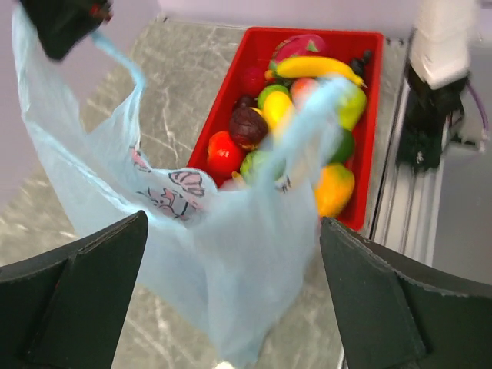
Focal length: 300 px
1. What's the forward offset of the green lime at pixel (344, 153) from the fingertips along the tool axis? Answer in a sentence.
The axial distance from the jaws to the green lime at pixel (344, 153) is 0.285 m.
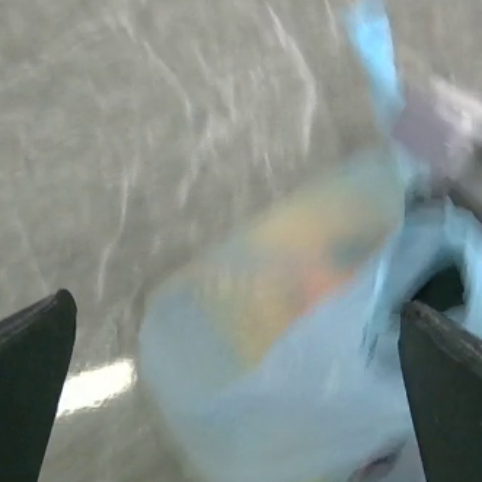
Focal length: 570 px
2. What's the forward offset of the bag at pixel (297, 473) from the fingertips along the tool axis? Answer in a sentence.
The axial distance from the jaws to the bag at pixel (297, 473) is 0.022 m.
